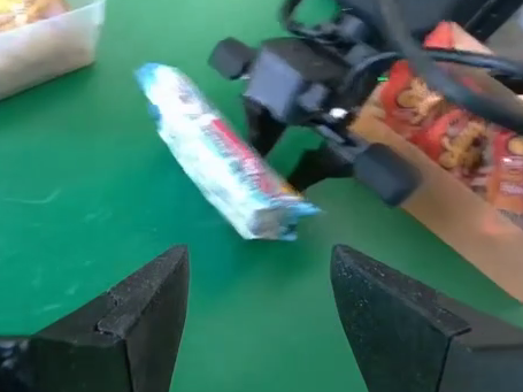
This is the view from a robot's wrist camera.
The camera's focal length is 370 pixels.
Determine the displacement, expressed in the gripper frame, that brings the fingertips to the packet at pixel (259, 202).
0.9 cm right, 2.4 cm down and 11.2 cm forward
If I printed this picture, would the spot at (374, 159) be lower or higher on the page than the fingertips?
higher
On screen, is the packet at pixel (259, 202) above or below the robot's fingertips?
above
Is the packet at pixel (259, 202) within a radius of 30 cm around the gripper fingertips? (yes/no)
yes
